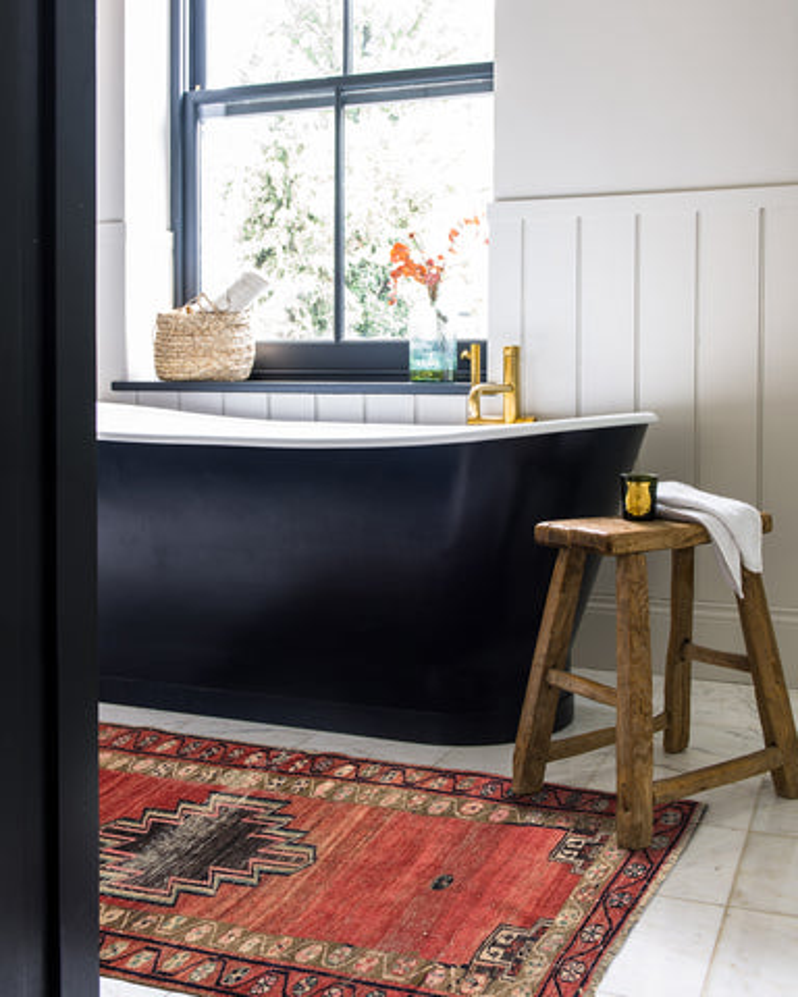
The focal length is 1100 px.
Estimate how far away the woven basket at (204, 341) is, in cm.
355.0
